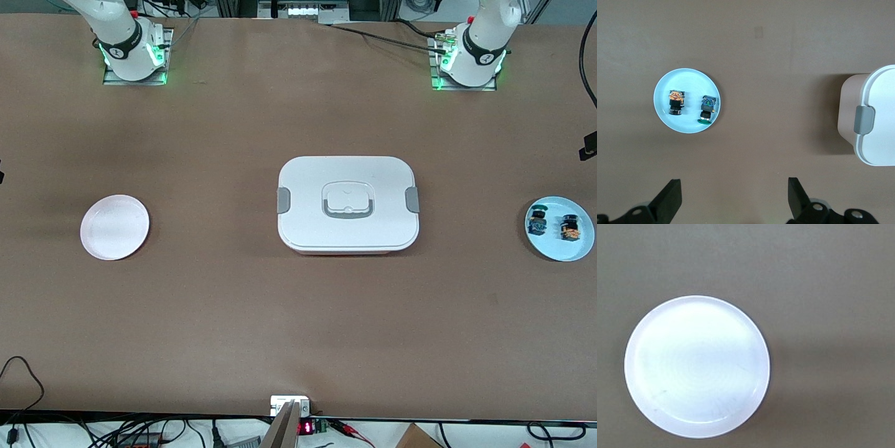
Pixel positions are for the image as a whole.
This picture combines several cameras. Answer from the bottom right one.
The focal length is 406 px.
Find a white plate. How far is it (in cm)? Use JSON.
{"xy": [697, 366], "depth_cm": 52.9}
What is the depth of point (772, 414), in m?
0.54
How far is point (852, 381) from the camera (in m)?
0.54
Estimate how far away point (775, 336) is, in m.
0.53
